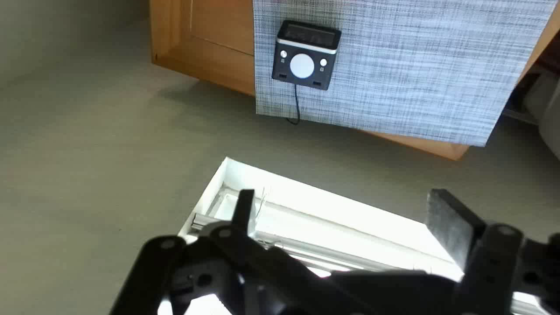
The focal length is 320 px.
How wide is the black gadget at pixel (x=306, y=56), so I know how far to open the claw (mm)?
96
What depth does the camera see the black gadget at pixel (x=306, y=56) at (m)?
0.510
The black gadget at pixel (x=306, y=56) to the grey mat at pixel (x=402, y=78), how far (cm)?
18.1
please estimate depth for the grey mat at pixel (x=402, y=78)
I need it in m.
0.562
